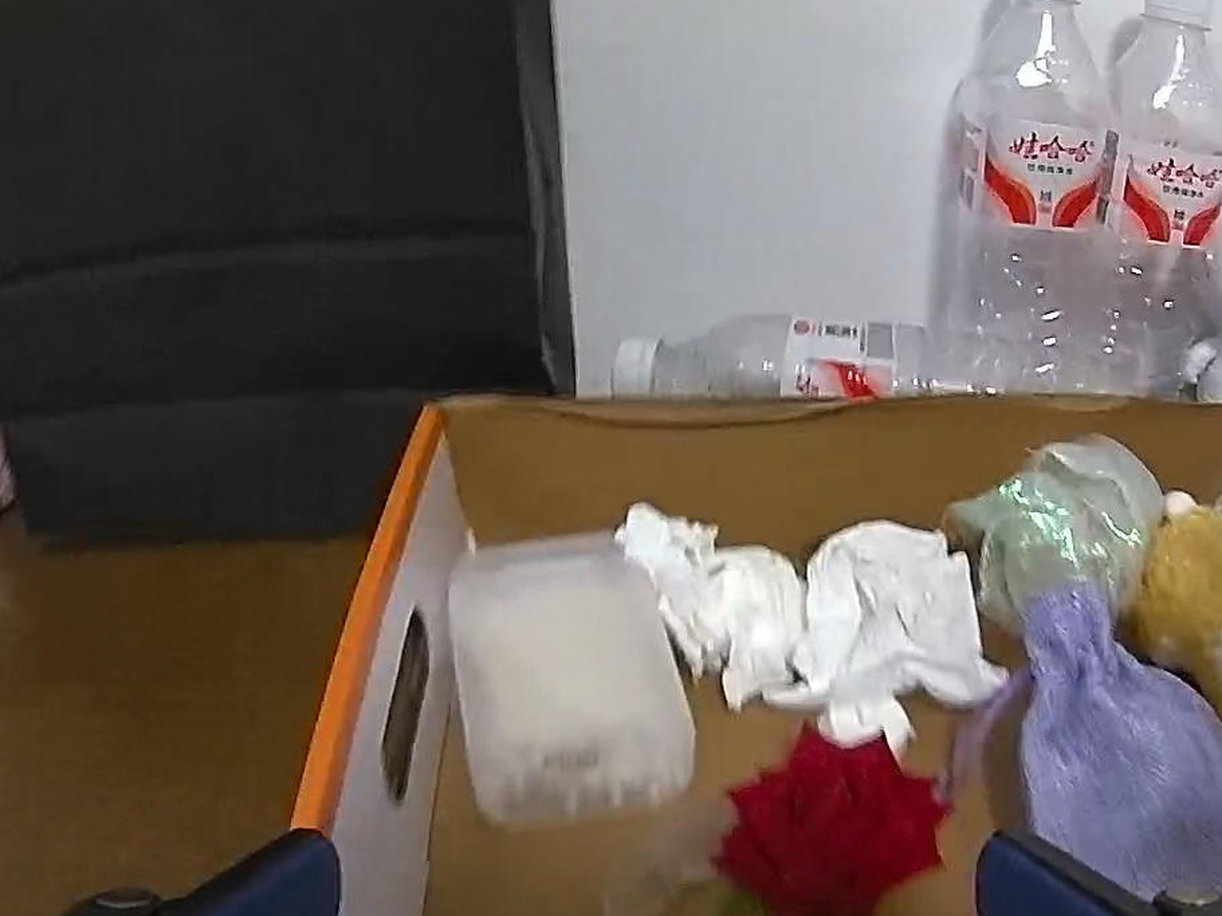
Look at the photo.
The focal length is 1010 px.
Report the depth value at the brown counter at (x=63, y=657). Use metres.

approximately 0.338 metres

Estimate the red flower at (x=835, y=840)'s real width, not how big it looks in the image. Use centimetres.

approximately 5.3 centimetres

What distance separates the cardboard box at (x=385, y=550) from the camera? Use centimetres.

approximately 26.6 centimetres

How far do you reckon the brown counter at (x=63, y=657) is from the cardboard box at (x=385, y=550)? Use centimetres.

approximately 17.5 centimetres

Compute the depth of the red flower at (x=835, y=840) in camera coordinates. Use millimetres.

approximately 244 millimetres

